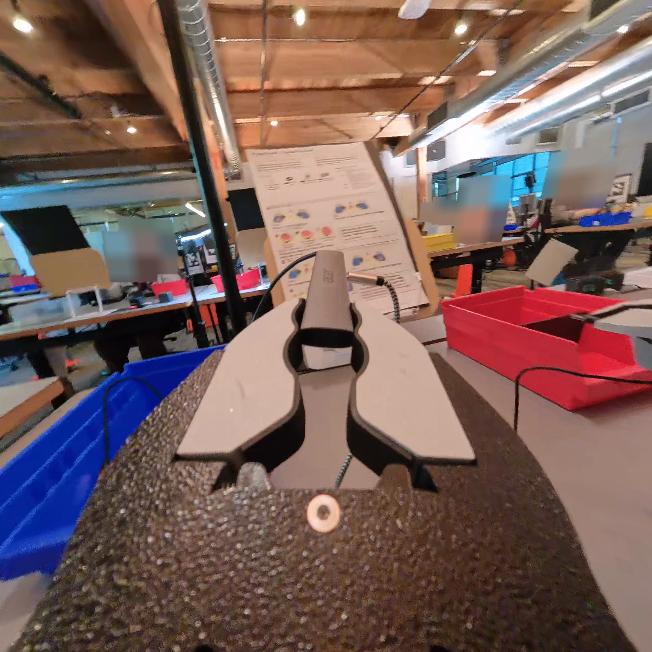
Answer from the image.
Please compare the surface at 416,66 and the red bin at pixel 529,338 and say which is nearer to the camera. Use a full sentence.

Depth-wise, of the surface at 416,66 and the red bin at pixel 529,338, the nearer is the red bin at pixel 529,338.

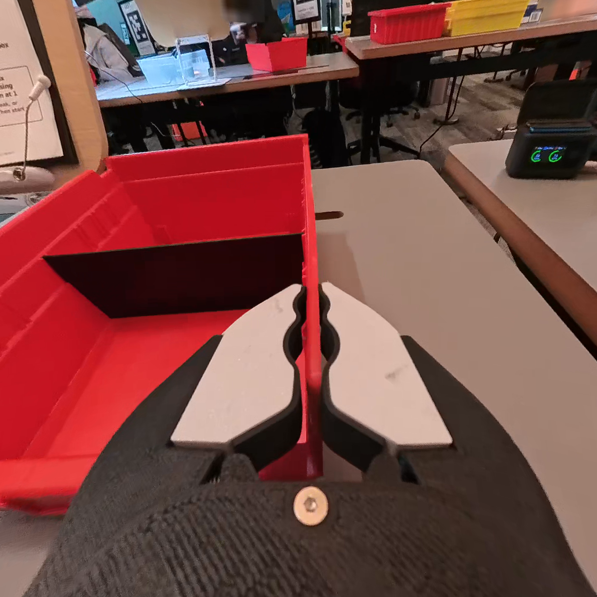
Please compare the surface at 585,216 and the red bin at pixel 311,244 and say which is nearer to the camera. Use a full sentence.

Depth-wise, of the surface at 585,216 and the red bin at pixel 311,244, the nearer is the red bin at pixel 311,244.

